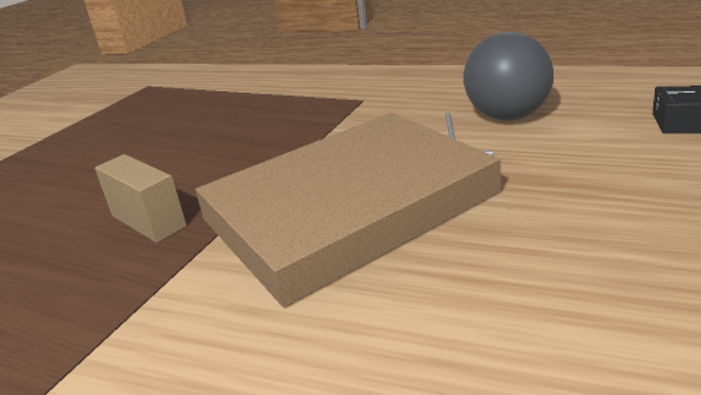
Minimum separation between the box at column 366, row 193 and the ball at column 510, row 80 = 54 millimeters
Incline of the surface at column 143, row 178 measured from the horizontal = 1°
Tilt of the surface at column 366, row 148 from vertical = 90°
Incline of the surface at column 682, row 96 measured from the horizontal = 0°
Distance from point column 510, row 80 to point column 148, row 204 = 250 millimeters
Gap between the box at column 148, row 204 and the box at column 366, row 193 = 11 millimeters
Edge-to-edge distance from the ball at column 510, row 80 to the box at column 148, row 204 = 218 millimeters
